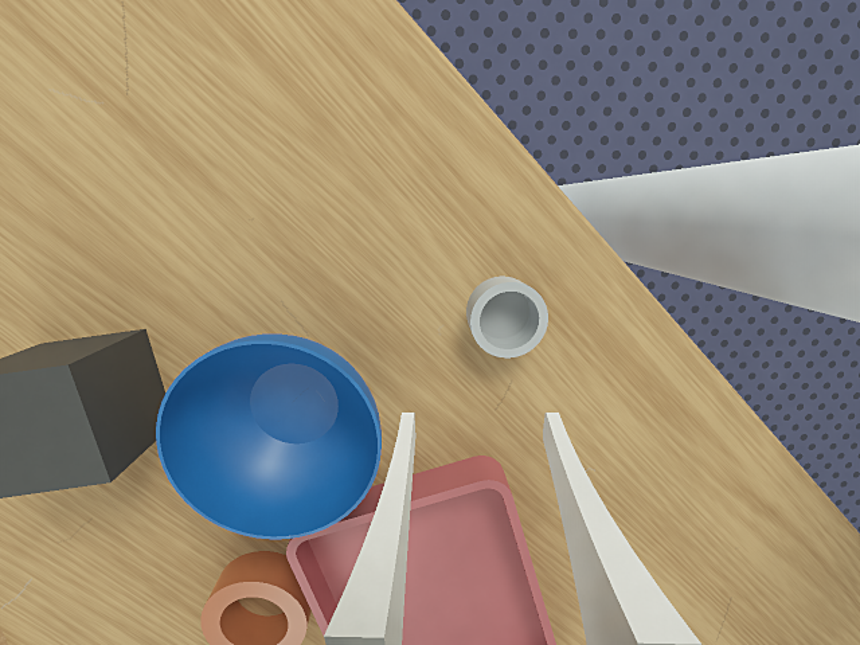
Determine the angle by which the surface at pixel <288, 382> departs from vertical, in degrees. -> about 90°
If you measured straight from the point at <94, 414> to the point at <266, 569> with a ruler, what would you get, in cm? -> about 11.0 cm
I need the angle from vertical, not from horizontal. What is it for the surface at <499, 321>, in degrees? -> about 90°
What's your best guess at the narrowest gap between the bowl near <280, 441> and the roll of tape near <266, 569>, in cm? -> about 4.3 cm
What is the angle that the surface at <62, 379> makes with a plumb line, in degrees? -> about 90°
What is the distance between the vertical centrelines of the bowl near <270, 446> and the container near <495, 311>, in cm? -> about 10.2 cm
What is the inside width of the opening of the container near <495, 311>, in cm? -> about 2.4 cm
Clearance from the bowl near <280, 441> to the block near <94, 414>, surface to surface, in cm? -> about 1.5 cm
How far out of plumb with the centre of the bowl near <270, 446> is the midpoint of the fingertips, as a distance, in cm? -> about 7.8 cm
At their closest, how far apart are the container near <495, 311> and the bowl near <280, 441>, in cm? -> about 4.7 cm
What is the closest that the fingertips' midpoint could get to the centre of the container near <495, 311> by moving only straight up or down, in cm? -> about 3.1 cm
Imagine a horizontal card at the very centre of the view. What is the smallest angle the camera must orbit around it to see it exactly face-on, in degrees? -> about 15°
